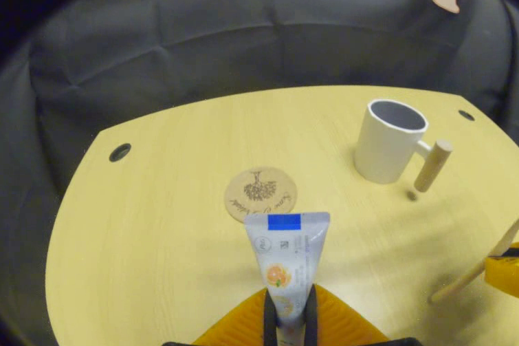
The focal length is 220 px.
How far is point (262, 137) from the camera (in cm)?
37.6
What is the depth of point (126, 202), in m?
0.30
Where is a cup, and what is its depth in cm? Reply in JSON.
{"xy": [385, 123], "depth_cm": 22.6}
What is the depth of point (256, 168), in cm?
32.9
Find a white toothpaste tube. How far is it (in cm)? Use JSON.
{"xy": [288, 234], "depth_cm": 10.7}
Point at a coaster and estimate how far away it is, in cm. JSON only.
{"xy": [260, 192], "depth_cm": 30.3}
